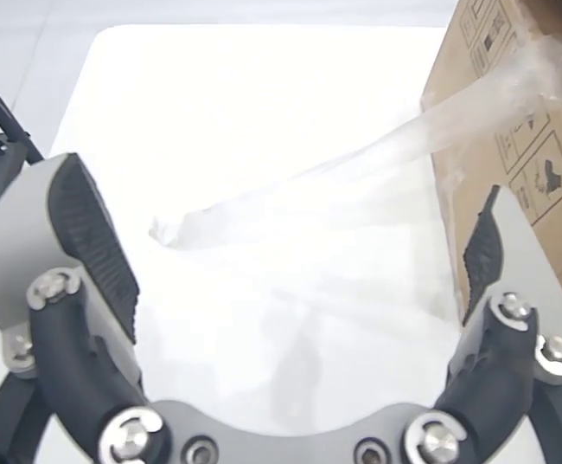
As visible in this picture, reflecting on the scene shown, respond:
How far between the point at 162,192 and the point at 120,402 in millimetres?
303

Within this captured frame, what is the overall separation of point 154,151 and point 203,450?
0.342m

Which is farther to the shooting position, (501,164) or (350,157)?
(350,157)

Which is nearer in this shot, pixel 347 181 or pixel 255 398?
pixel 255 398

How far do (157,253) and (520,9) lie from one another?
30.5 cm

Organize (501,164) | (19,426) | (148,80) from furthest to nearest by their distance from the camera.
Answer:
(148,80) → (501,164) → (19,426)

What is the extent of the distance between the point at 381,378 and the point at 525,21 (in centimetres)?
24.4

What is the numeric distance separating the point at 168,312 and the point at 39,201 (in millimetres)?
237

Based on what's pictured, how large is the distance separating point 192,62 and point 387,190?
0.251m

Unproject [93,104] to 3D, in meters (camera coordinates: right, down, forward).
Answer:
(-0.189, -0.127, 0.398)

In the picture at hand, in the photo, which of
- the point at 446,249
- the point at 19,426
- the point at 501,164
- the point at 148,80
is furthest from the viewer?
the point at 148,80

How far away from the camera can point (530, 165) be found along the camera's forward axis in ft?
0.713

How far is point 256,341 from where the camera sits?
0.303 metres

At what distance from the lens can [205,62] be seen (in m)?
0.431

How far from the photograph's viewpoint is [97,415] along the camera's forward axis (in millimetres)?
69

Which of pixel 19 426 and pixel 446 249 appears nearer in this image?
pixel 19 426

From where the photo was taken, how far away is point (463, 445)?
6.6cm

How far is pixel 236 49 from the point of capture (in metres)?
0.440

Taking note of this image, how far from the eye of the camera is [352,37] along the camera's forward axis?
0.451 metres

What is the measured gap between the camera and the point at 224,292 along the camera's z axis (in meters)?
0.319

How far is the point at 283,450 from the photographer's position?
0.066 m

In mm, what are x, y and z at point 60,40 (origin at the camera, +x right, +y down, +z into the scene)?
(-779, -665, 1339)

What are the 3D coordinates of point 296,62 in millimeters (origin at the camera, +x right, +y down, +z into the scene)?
(17, -185, 433)
